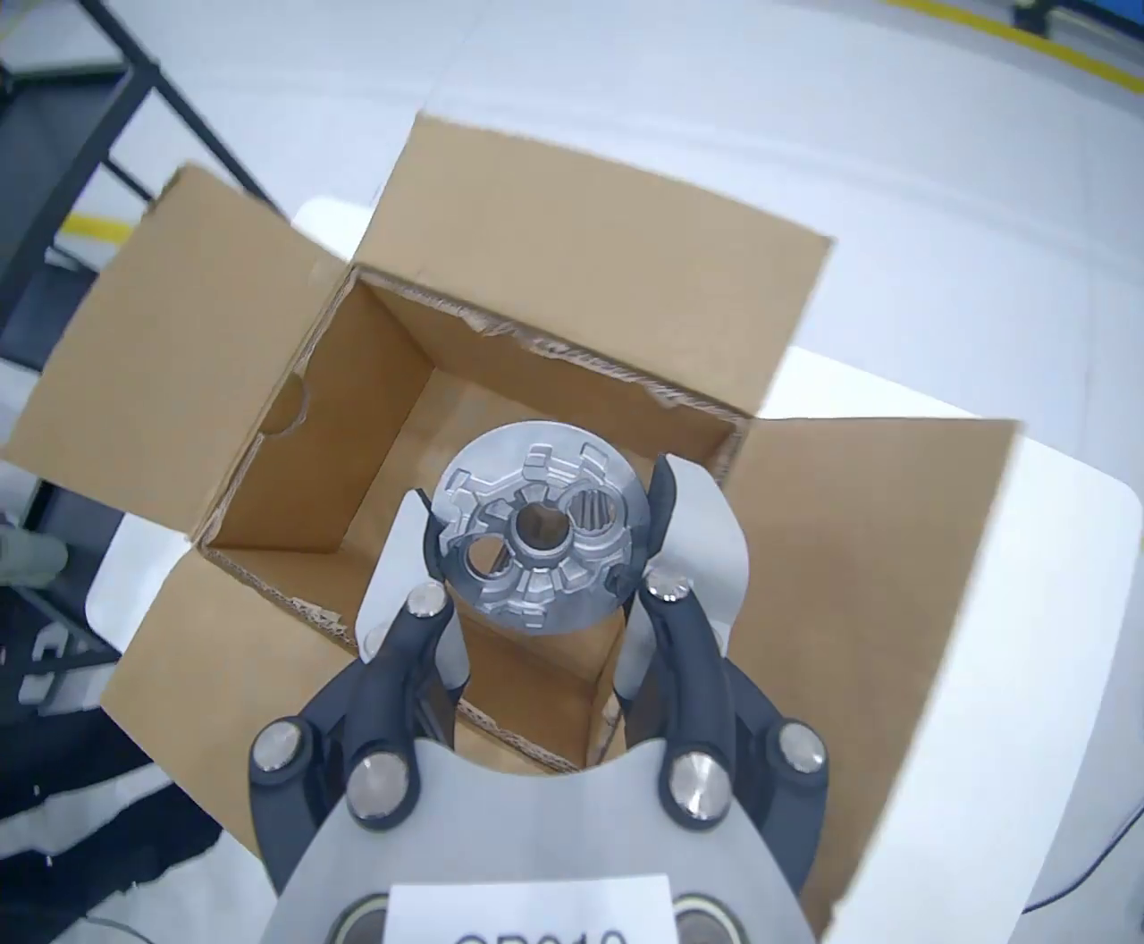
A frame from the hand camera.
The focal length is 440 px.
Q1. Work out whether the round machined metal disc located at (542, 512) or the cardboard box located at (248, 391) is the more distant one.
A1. the cardboard box

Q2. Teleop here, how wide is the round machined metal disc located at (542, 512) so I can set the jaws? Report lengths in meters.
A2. ~0.053 m

